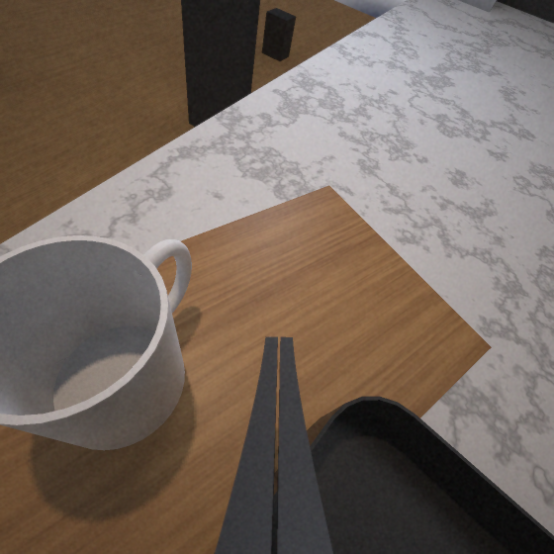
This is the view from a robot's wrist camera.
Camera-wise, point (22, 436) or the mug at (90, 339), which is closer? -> point (22, 436)
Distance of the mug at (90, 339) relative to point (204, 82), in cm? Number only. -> 176.4
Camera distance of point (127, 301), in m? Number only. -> 0.197
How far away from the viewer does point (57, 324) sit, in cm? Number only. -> 18.5
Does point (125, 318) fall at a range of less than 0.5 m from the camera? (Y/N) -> Y
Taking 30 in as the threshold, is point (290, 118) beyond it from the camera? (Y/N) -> N
